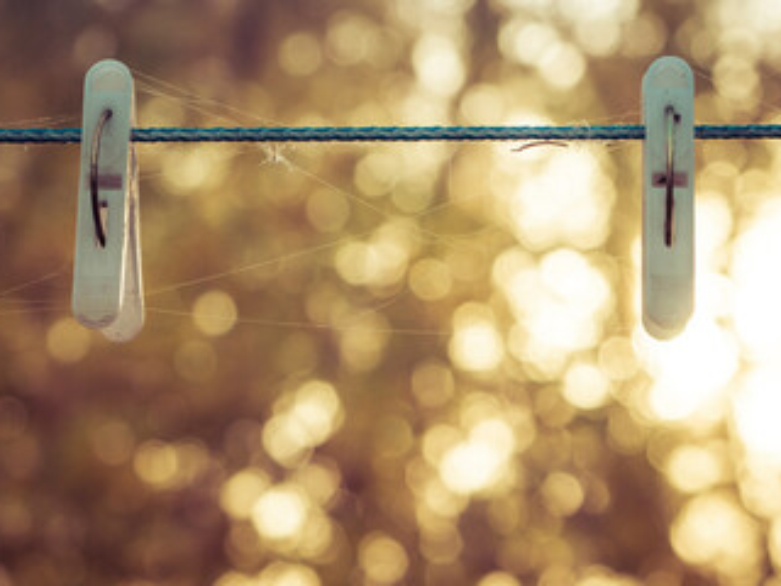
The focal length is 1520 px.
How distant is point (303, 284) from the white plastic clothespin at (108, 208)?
around 12.6 cm
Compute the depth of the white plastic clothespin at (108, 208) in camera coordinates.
around 40.4 cm
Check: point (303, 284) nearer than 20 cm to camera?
no
